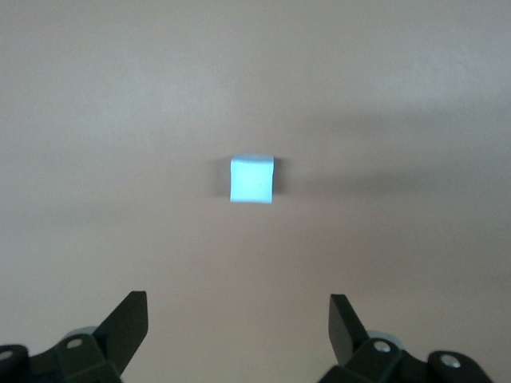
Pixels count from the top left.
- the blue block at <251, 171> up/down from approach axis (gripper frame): Up by 0.071 meters.
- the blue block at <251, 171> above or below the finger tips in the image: Above.
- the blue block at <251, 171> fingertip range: 0.293 meters.
